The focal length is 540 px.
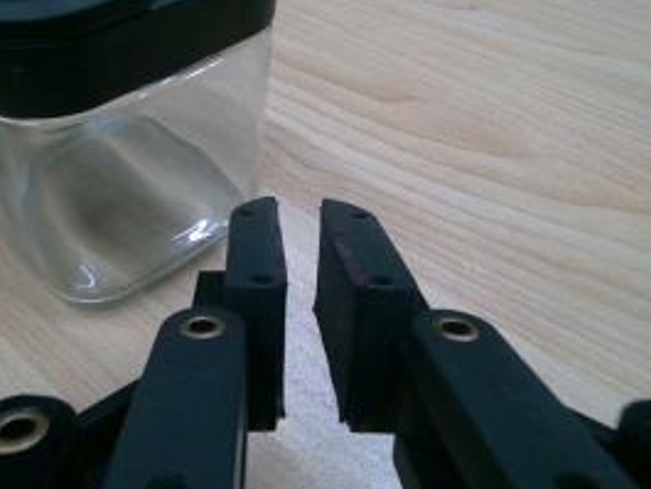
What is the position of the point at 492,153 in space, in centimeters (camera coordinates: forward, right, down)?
(20.9, 6.2, -3.4)

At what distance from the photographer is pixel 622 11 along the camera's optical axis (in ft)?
0.998

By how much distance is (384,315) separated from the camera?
7.6 centimetres

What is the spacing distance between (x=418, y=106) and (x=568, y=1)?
14.8 centimetres

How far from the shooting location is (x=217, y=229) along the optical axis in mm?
163

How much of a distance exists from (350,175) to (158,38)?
100 millimetres

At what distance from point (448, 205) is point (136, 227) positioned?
10.4 centimetres

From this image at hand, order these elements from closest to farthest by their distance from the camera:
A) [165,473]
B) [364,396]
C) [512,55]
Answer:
[165,473] → [364,396] → [512,55]

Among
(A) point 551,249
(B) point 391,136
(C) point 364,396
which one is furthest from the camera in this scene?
(B) point 391,136

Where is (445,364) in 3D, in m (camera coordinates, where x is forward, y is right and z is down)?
(0.065, 0.014, 0.014)

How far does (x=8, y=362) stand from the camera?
0.127 metres

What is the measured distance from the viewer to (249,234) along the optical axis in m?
0.088

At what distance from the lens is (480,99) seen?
9.12 inches

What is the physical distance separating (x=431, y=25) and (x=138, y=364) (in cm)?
22.0

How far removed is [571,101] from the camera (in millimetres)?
239

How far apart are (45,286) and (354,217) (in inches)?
3.81

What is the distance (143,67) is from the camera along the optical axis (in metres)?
0.102

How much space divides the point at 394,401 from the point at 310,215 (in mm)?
102

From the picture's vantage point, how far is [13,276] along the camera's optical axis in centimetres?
14.2

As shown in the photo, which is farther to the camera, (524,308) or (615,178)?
(615,178)

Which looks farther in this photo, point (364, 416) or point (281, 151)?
point (281, 151)

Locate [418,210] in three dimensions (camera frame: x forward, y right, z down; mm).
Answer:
(184, 30, -12)

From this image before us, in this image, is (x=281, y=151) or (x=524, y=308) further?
(x=281, y=151)
